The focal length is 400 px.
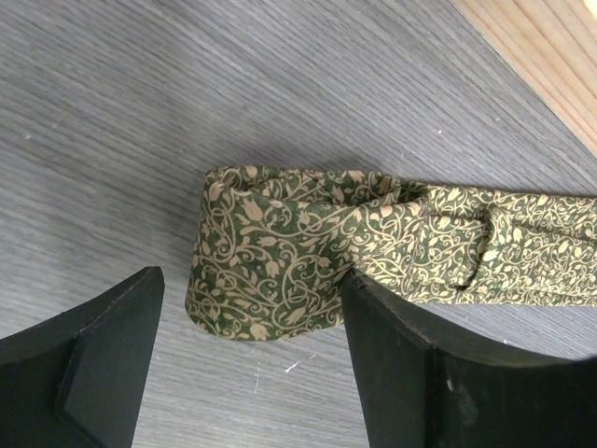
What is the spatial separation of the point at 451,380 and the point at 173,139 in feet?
0.39

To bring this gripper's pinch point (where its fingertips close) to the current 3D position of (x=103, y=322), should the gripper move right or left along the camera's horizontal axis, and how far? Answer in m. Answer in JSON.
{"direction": "left", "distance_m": 0.027}

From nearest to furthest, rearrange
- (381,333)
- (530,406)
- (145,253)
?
(530,406) < (381,333) < (145,253)

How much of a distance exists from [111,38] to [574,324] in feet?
1.06

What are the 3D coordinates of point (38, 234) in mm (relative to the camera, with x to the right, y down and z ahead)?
(-94, 4, 137)

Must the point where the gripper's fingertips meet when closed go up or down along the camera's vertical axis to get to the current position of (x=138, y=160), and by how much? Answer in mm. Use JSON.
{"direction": "up", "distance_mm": 43}

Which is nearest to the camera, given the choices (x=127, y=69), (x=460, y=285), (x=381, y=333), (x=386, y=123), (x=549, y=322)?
(x=381, y=333)

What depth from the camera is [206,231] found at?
129mm

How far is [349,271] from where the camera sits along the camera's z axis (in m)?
0.14

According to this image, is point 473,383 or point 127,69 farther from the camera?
point 127,69

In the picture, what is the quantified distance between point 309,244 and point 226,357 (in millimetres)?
89

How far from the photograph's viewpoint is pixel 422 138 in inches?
7.42

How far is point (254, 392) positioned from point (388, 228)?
0.12 metres

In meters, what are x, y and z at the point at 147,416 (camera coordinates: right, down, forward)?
(-0.071, 0.091, 0.183)

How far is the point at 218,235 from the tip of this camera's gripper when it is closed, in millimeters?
27

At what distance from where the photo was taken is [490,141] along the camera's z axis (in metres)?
0.20

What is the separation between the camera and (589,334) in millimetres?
303

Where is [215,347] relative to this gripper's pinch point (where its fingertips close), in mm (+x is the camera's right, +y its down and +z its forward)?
(-21, 38, 36)

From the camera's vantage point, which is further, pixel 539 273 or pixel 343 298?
pixel 539 273

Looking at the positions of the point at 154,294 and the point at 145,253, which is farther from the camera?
the point at 145,253

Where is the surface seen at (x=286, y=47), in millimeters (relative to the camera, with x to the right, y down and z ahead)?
(-5, -65, 150)

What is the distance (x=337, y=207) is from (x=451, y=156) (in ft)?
0.31

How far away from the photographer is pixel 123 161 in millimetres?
141

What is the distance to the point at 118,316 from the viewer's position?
100 millimetres

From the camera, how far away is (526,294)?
0.819ft

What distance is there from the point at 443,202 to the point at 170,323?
0.14 m

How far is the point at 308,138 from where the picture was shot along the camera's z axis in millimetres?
166
